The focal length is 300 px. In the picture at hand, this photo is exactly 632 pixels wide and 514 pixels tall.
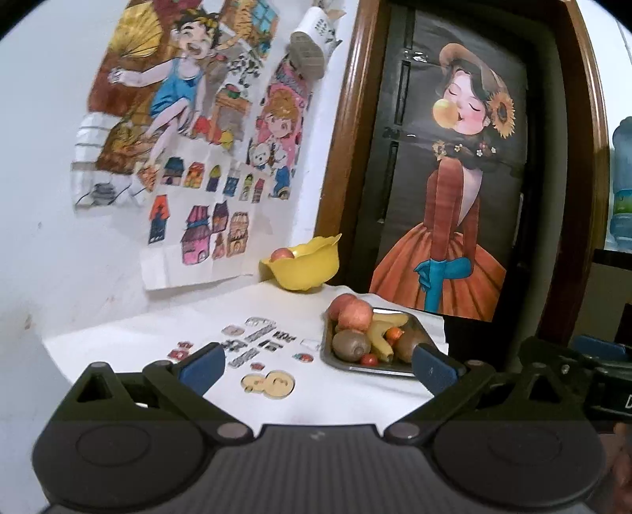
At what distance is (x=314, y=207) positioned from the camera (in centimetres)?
92.0

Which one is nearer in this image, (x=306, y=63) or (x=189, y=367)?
(x=189, y=367)

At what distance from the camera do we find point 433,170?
3.424ft

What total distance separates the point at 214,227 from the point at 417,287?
0.85 metres

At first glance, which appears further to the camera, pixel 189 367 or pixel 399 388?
pixel 399 388

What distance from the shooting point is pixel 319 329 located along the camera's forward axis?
55.0 centimetres

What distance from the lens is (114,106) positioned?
0.27m

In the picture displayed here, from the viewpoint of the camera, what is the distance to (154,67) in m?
0.30

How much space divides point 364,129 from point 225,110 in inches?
23.50

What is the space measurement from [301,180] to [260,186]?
24.2cm

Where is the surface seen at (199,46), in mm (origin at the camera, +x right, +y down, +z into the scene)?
(-203, -389, 359)

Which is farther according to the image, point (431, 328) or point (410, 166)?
point (410, 166)

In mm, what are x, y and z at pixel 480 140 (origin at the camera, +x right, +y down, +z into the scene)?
(688, -560, 1005)

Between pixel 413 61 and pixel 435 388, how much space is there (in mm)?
1328

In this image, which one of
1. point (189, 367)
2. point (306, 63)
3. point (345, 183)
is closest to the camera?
point (189, 367)

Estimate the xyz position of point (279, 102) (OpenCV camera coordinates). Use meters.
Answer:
(-0.098, -0.432, 0.648)

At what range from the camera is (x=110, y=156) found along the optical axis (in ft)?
0.98

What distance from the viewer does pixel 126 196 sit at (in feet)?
1.15

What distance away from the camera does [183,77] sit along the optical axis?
359mm

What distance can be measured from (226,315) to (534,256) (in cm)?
128.2

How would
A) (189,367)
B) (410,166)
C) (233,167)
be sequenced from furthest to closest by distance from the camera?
(410,166) > (233,167) > (189,367)

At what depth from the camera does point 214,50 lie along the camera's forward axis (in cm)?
39.2

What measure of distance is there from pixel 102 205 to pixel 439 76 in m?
1.28
